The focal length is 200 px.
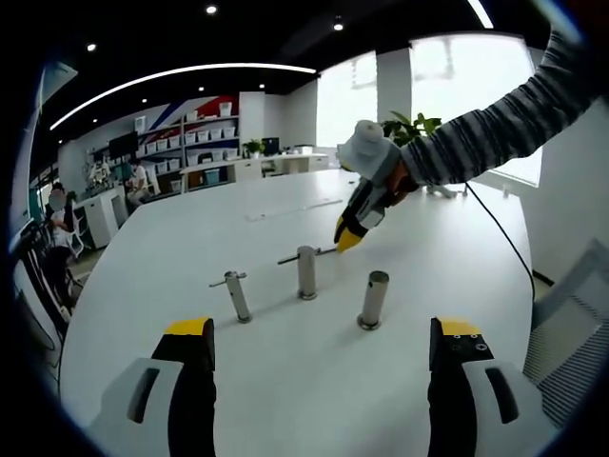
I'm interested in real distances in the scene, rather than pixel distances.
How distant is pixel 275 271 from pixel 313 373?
0.169 metres

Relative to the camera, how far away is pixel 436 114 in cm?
196.1

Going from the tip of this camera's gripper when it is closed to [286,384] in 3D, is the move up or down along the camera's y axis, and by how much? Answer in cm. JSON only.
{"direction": "down", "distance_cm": 7.1}

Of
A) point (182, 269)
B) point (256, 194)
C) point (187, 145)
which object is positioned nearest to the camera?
point (182, 269)

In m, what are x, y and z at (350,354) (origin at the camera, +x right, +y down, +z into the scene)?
(0.032, 0.116, 0.165)

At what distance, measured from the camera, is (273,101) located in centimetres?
489.4

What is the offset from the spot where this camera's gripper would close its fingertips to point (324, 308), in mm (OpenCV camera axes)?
(4, 30, 109)

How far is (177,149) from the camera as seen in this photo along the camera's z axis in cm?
373.1

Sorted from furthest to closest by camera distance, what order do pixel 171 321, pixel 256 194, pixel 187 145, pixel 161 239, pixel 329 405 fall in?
pixel 187 145, pixel 256 194, pixel 161 239, pixel 171 321, pixel 329 405

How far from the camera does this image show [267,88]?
182.33 inches

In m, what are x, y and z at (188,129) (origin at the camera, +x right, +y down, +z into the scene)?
(-3.254, -2.614, 3.841)

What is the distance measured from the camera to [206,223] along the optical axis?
18.45 inches

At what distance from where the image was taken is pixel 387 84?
91.07 inches

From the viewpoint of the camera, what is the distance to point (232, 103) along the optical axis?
433.1 cm

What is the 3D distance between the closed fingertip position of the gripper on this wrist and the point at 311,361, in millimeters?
75

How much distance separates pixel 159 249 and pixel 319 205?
1.469ft

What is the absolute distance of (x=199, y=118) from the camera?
3.930 metres

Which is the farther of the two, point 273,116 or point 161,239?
point 273,116

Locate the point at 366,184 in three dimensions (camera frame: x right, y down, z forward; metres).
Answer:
(0.077, -0.076, 0.300)

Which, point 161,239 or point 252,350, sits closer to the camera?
point 252,350

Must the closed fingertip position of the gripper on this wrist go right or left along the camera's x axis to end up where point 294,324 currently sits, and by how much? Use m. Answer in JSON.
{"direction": "left", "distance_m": 0.028}

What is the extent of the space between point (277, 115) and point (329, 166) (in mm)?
3013

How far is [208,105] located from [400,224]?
5882 mm

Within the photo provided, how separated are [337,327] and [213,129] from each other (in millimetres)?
5305

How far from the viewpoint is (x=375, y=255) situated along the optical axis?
333 mm

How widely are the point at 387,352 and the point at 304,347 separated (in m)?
0.083

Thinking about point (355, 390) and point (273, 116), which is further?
point (273, 116)
